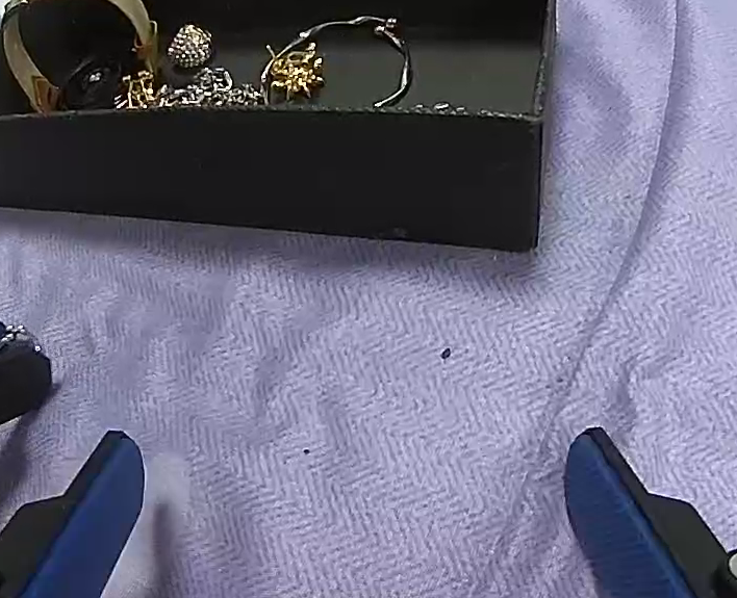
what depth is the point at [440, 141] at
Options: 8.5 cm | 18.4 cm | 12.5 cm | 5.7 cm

12.5 cm

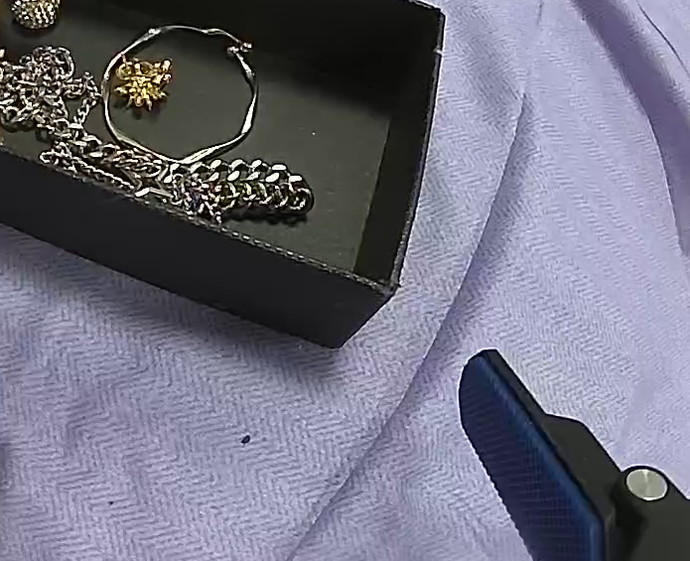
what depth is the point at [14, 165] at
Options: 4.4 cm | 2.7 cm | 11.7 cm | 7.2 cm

11.7 cm

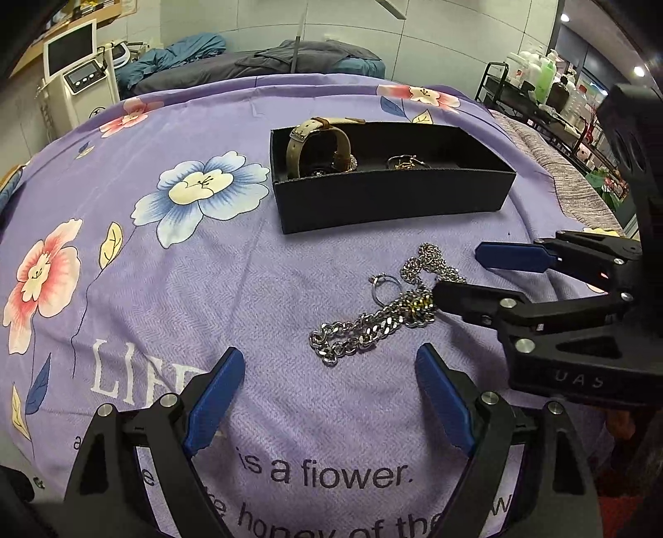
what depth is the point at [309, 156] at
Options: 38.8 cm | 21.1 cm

21.1 cm

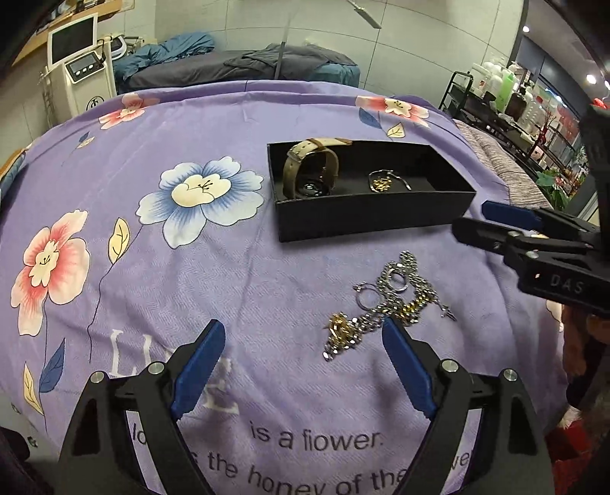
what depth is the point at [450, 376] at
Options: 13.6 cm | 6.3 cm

6.3 cm

